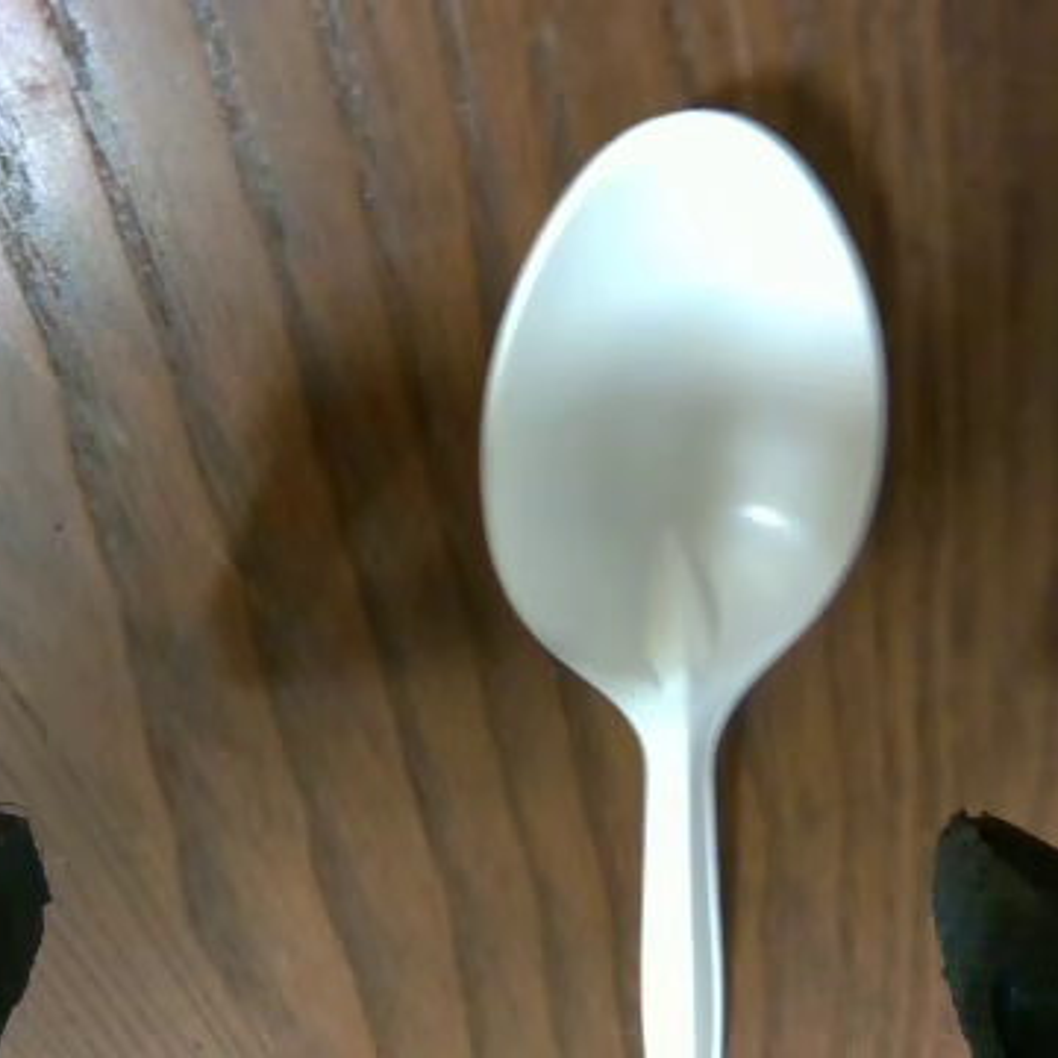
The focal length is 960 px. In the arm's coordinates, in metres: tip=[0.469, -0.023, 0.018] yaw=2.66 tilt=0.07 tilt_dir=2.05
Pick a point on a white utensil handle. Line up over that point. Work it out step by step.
White utensil handle: pixel (683, 950)
Going straight down, the gripper lands at: (456, 699)
Offset right in the picture ≈ 0.033 m
Offset up in the picture ≈ -0.045 m
Picture right, in the arm's axes = (cos(yaw), sin(yaw)) = (cos(2.66), sin(2.66)) = (-0.886, 0.463)
Picture up, in the arm's axes = (-sin(yaw), cos(yaw)) = (-0.463, -0.886)
Move = offset right × picture right + offset up × picture up = 0.033 × (-0.886, 0.463) + (-0.045) × (-0.463, -0.886) = (-0.008, 0.055) m
Target = tip + move = (0.469, -0.023) + (-0.008, 0.055) = (0.461, 0.032) m
Distance to move = √((-0.008)² + 0.055²) = 0.056 m
Lined up to begin with (within 0.02 m)? 0.056 ≥ 0.02, so no
